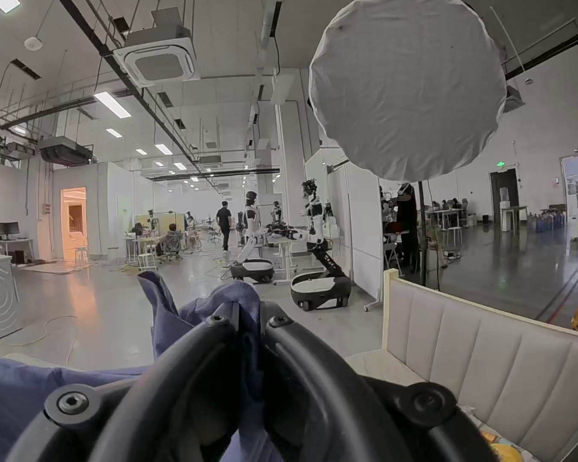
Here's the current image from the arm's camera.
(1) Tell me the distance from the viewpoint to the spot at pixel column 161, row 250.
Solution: 19.2 feet
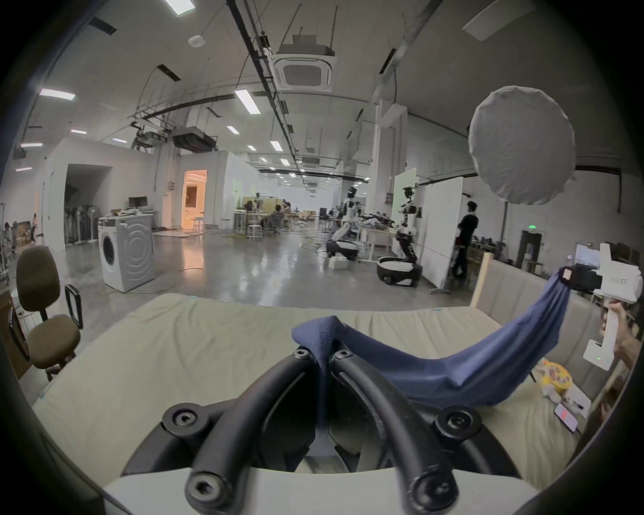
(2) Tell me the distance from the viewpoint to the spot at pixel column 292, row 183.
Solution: 23.2 feet
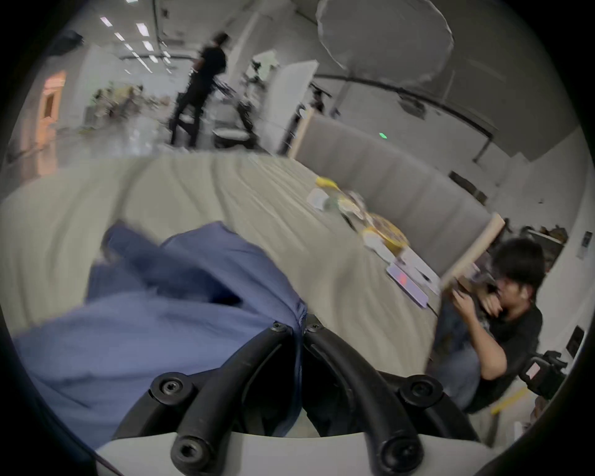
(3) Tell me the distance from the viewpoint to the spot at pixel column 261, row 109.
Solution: 9.3 feet
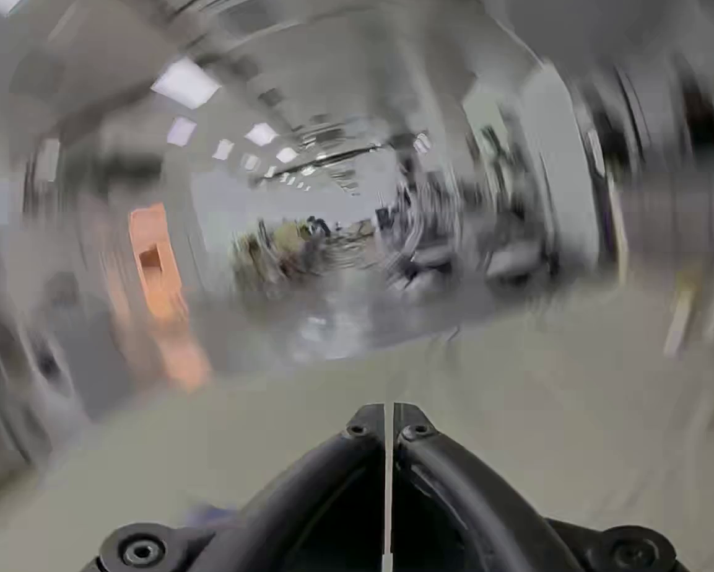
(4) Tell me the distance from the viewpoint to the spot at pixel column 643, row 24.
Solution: 2.6 feet
